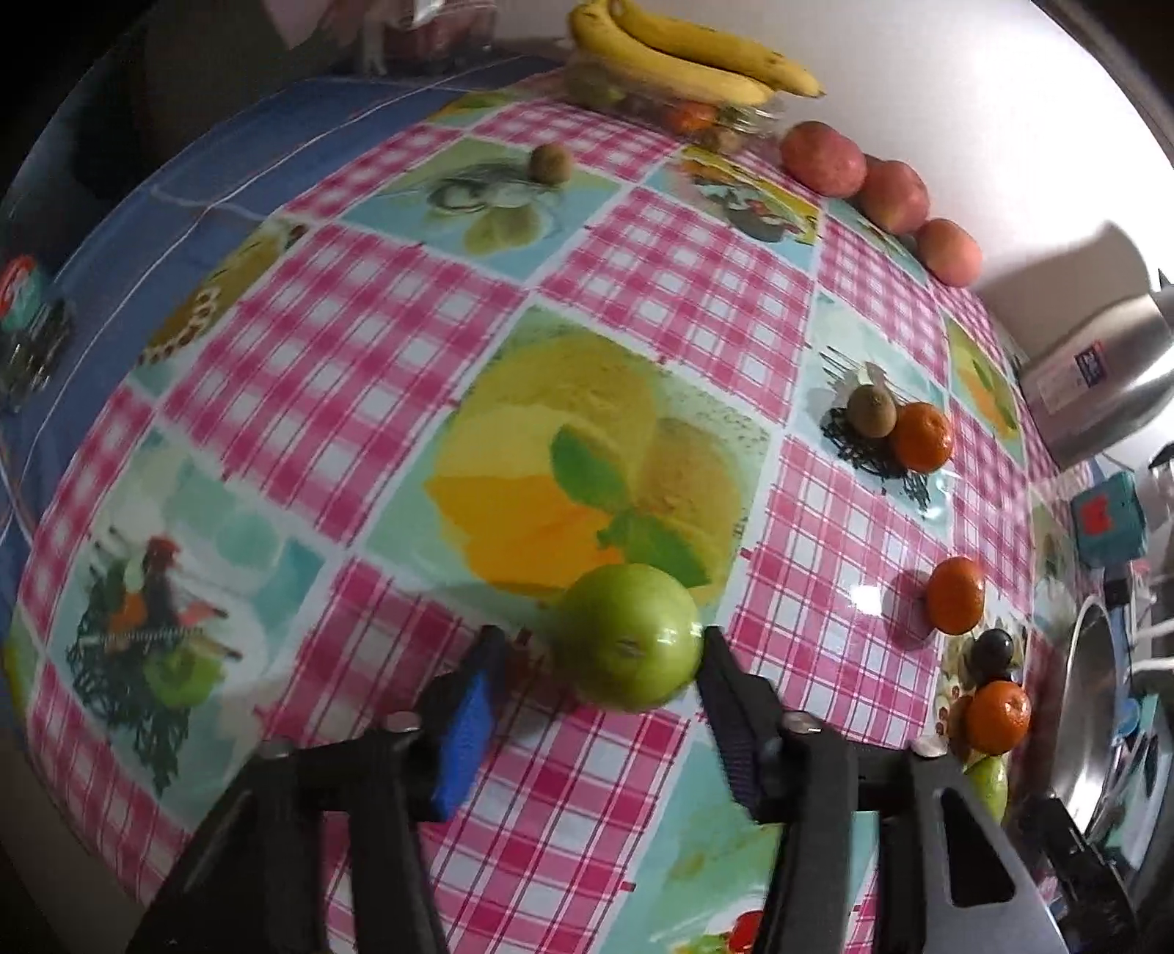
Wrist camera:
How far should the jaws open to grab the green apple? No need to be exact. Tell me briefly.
About 36mm.
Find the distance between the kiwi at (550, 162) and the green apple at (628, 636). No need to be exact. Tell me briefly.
237mm or so.
